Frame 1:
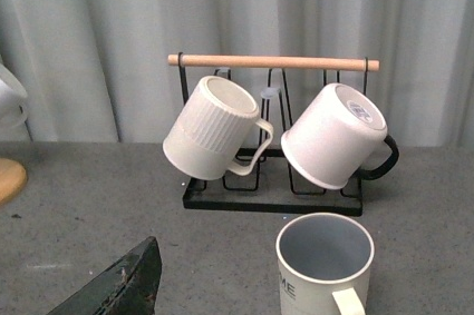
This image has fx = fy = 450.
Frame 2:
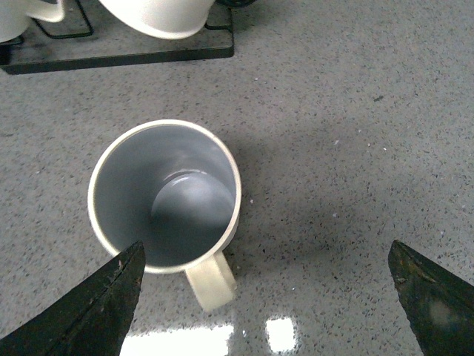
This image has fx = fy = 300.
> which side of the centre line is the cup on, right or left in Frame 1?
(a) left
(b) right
b
